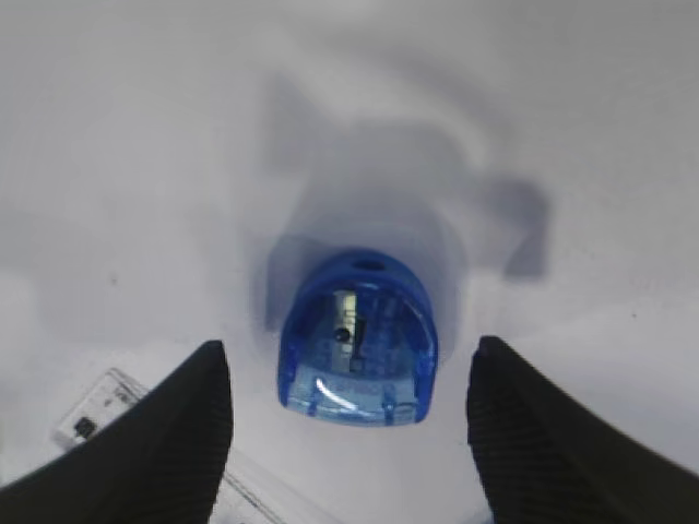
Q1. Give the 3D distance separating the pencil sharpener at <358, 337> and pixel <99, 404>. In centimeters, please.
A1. 7.8cm

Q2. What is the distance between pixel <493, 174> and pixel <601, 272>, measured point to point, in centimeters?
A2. 3.6cm

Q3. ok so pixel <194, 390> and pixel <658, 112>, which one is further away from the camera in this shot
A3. Pixel <658, 112>

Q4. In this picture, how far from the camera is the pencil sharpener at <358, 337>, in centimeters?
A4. 12.1cm

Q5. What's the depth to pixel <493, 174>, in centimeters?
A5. 12.5cm

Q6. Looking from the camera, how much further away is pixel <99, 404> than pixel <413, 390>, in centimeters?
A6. 2.2cm

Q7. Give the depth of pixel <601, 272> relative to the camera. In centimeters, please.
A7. 13.0cm

